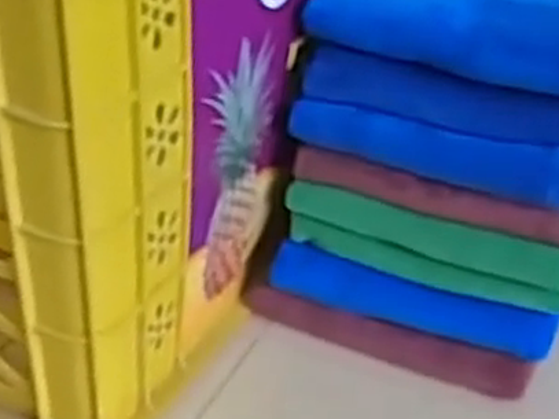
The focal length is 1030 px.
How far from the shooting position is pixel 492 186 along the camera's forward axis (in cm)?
53.7

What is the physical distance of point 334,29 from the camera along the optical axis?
55.2 cm

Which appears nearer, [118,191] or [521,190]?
[118,191]

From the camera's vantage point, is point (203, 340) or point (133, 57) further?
point (203, 340)

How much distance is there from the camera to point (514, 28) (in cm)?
52.7

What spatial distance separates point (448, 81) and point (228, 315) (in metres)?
0.207

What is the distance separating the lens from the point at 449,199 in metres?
0.556

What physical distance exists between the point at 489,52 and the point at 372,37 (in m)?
0.063

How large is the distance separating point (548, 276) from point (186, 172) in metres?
0.201

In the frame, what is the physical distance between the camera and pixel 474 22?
1.749 feet

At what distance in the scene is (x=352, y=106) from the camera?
0.555 meters

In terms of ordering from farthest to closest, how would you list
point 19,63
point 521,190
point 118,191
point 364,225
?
1. point 364,225
2. point 521,190
3. point 118,191
4. point 19,63

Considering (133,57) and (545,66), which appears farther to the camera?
(545,66)

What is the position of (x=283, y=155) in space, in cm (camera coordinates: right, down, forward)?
(0.3, -3.1, 60.8)

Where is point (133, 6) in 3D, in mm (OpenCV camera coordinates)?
(-59, -83, 432)

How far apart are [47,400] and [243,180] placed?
0.525 ft

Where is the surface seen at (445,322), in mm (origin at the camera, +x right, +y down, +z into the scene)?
(96, 65, 588)

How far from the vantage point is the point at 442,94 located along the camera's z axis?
0.535 metres

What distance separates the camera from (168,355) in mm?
577

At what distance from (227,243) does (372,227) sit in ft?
0.276

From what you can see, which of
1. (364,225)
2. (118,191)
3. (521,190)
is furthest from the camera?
(364,225)

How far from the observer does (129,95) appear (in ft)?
1.478

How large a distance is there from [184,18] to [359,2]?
0.119 meters
